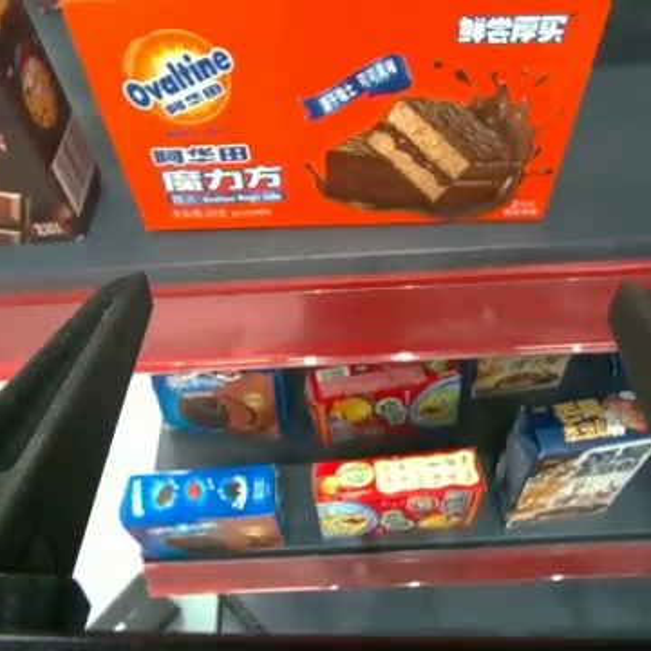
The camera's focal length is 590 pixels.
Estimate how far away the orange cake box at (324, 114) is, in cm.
21.1
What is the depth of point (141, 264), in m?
0.249
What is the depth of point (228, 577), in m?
0.588
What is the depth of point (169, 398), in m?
0.616
